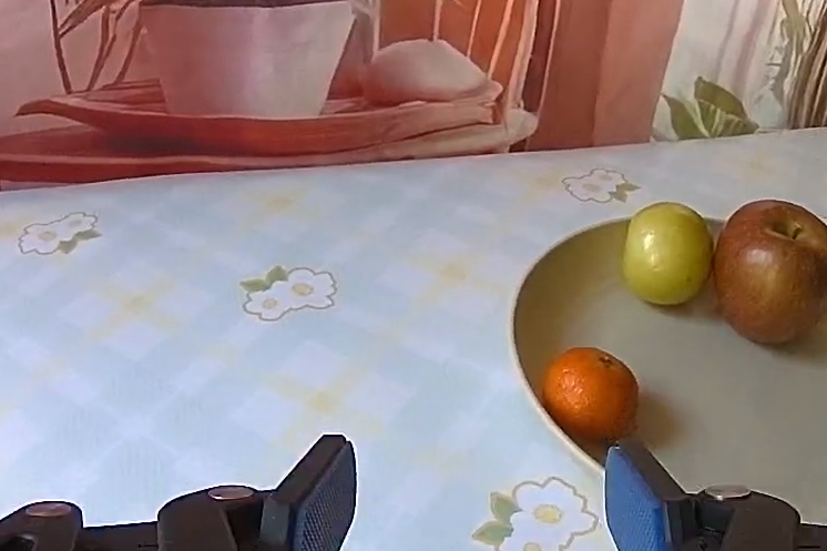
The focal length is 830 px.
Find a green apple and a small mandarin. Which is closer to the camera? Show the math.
Green apple: pixel (667, 253), depth ≈ 37.1 cm
Small mandarin: pixel (590, 391), depth ≈ 30.3 cm
Depths: 30.3 < 37.1
Closer to the camera: small mandarin
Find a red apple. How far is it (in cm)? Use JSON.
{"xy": [778, 269], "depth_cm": 34.3}
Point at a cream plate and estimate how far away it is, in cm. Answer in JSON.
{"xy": [782, 419], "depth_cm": 33.8}
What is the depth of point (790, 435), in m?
0.330
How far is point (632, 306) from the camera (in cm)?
38.9
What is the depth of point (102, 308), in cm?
35.8
